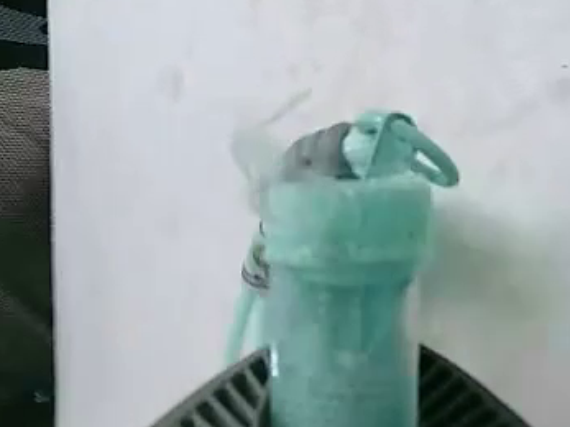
I want to know how far the spot at pixel (x=332, y=202) is from the camera. around 3.9 inches
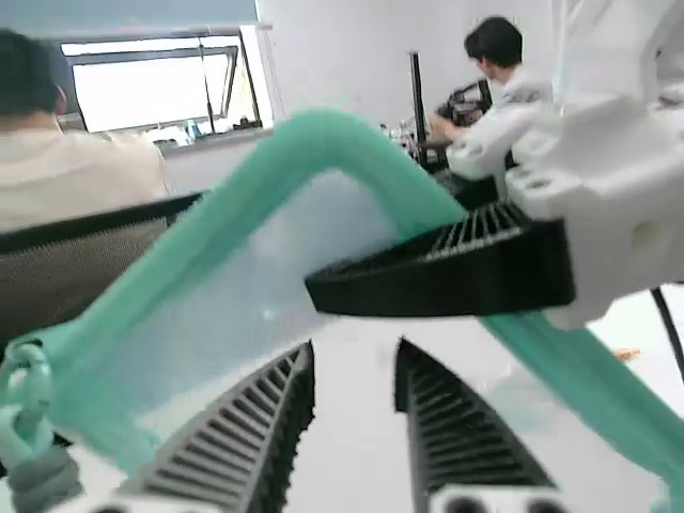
I want to know how far the spot at pixel (x=130, y=98) is from the camera. around 84.9 inches
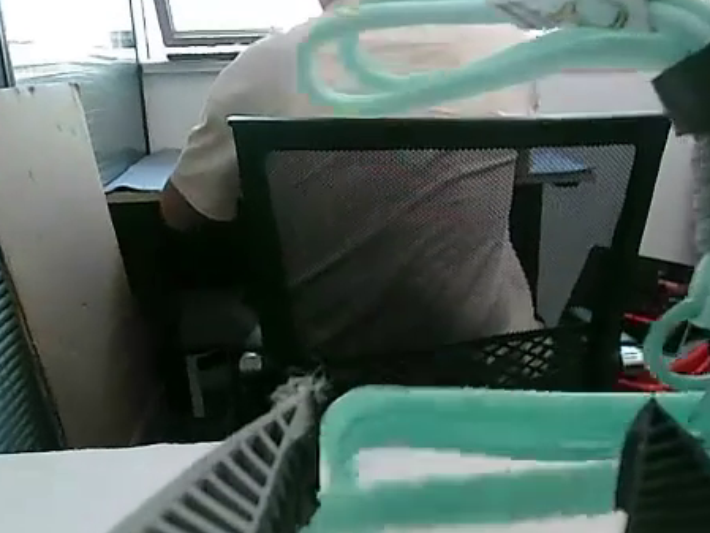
I want to know how far the spot at pixel (x=641, y=307) is from the camera. around 57.5 inches
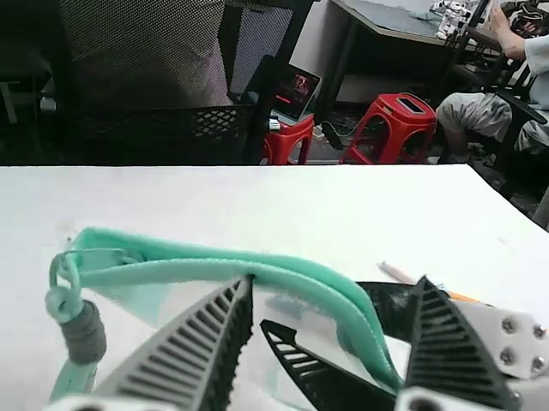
I want to know how far the spot at pixel (x=531, y=138) is from the camera. around 60.9 inches
